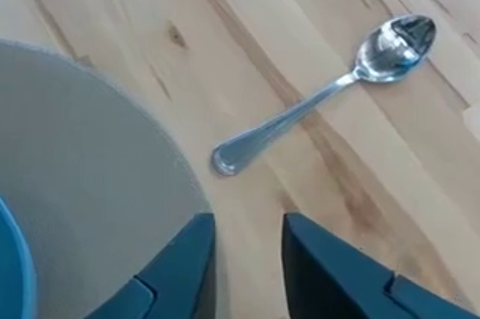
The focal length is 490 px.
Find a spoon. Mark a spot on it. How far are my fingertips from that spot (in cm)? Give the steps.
Where the fingertips would meet: pixel (260, 241), depth ~ 10.9 cm
Spoon: pixel (393, 48), depth ~ 33.4 cm
Ahead = object depth - fingertip depth = 33.4 - 10.9 = 22.5 cm
Right of the fingertips ~ 11.2 cm
Down from the fingertips ~ -9.3 cm
Straight-line distance = sqrt(ahead**2 + right**2 + down**2) = sqrt(22.5**2 + 11.2**2 + (-9.3)**2) = 26.8 cm
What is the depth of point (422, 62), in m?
0.348
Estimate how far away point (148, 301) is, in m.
0.067
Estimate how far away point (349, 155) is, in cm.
32.8
